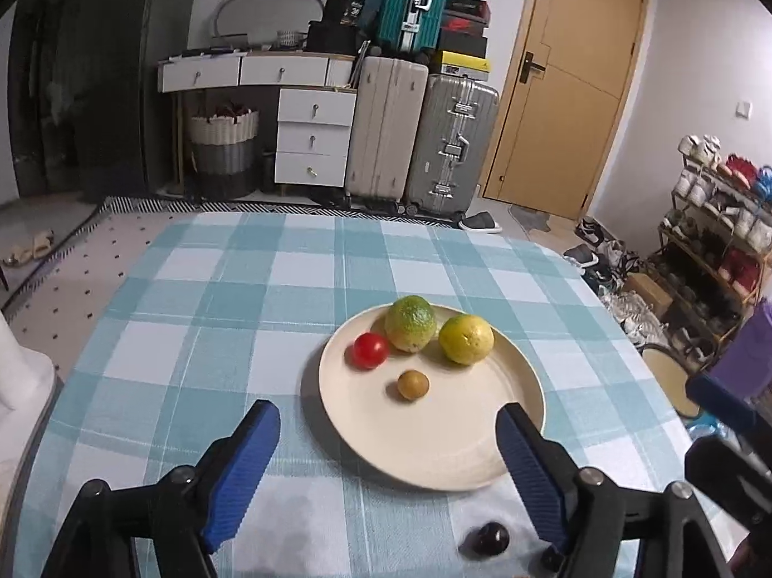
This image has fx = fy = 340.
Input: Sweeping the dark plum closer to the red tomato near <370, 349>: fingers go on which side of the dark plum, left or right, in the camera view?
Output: right
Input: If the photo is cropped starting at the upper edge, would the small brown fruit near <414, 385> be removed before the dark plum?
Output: yes
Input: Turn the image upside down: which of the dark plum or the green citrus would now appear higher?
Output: the dark plum
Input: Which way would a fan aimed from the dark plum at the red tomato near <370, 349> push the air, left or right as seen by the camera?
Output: left
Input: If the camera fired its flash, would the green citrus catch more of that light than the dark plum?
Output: no
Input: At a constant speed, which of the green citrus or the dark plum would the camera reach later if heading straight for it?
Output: the green citrus
